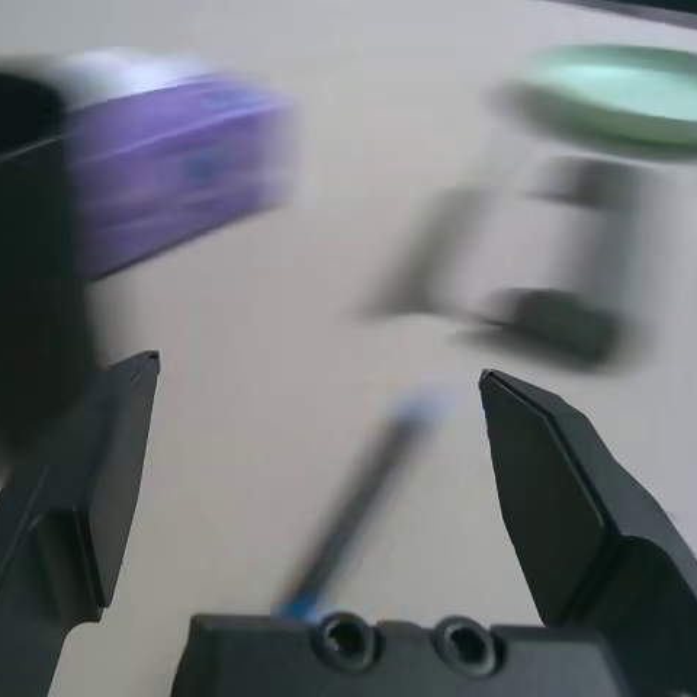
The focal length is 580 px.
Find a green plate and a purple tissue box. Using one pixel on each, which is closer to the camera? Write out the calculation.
Green plate: at (633, 93), depth ≈ 45.9 cm
Purple tissue box: at (174, 160), depth ≈ 28.1 cm
Comparison: 28.1 < 45.9
Answer: purple tissue box
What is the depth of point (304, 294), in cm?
28.8
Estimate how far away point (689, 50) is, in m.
0.557
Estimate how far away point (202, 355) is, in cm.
25.7
